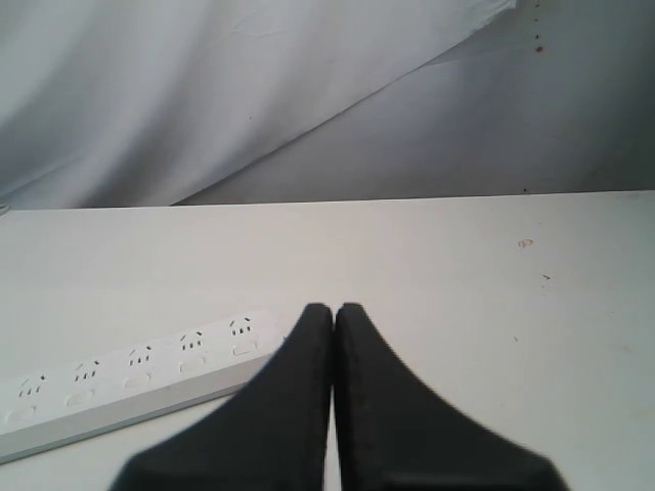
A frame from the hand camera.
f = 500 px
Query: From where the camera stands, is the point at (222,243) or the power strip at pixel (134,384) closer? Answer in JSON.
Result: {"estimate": "power strip at pixel (134,384)"}
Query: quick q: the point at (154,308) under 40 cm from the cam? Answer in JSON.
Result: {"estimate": false}
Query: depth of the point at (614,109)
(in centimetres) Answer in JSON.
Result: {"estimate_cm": 82.3}
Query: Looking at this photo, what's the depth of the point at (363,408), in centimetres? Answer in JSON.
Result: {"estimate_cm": 7.2}
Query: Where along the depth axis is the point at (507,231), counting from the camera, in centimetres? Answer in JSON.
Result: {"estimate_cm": 57.8}
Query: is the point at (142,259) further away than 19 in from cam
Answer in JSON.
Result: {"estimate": true}
